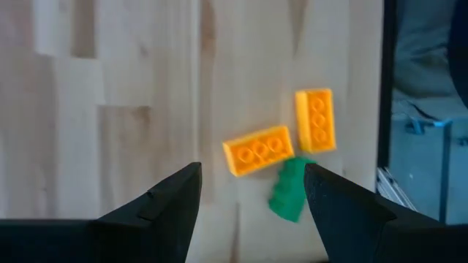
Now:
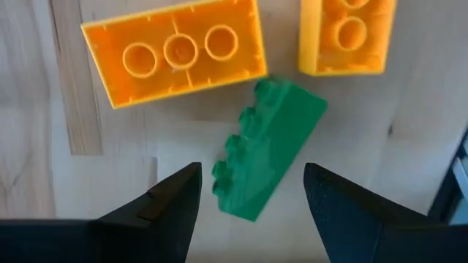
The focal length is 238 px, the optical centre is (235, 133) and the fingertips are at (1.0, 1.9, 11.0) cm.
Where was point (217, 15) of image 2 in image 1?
[272, 135]
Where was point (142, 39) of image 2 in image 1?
[246, 147]
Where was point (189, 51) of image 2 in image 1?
[263, 149]
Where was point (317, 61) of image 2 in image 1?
[311, 145]
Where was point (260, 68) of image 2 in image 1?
[289, 152]
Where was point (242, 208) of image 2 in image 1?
[288, 214]
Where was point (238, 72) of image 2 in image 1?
[281, 154]
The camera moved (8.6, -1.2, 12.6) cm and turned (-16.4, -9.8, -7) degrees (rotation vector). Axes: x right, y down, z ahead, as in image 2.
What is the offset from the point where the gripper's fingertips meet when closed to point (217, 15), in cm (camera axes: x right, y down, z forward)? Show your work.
Match in image 1: (272, 135)
Lens distortion: small
Corrected for the turn = (272, 135) rotated by (16.4, 9.8, 7) degrees = (322, 71)
Shift in x = 322 - 217 = 105 px
Pixels from centre = 322 - 235 = 87 px
Depth = (focal length * move right - pixels from centre * move ahead) / shift = (238 * 8.6 - 87 * 12.6) / 105 = (2046.8 - 1096.2) / 105 = 950.6 / 105 = 9.1 cm
Right of the camera = (x - centre x) * depth / focal length = (217 - 235) * 9.1 / 238 = -0.7 cm
Down from the camera = (y - centre y) * depth / focal length = (15 - 133) * 9.1 / 238 = -4.5 cm
Offset = (right, down, depth) - fingertips = (-0.7, -4.5, 9.1) - (1.0, 1.9, 11.0) = (-1.7, -6.4, -1.9) cm
If I closed now, would that point be between the fingertips? no
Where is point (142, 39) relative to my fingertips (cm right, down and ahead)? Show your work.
Match in image 1: (246, 147)
Lens distortion: small
Corrected for the turn = (246, 147) rotated by (16.4, 9.8, 7) degrees = (291, 81)
Shift in x = 291 - 142 = 149 px
Pixels from centre = 291 - 235 = 56 px
Depth = (focal length * move right - pixels from centre * move ahead) / shift = (238 * 8.6 - 56 * 12.6) / 149 = (2046.8 - 705.6) / 149 = 1341.2 / 149 = 9.0 cm
Right of the camera = (x - centre x) * depth / focal length = (142 - 235) * 9.0 / 238 = -3.5 cm
Down from the camera = (y - centre y) * depth / focal length = (39 - 133) * 9.0 / 238 = -3.6 cm
Offset = (right, down, depth) - fingertips = (-3.5, -3.6, 9.0) - (1.0, 1.9, 11.0) = (-4.5, -5.5, -2.0) cm
If I closed now, would that point be between the fingertips? no
